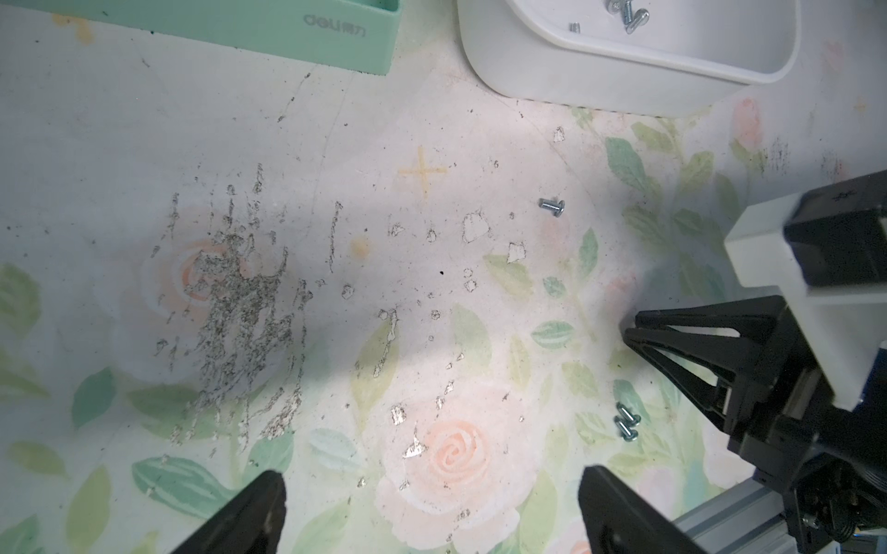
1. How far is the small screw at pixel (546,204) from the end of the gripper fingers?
7.5 inches
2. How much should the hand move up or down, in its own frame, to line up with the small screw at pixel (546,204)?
up 1.5 inches
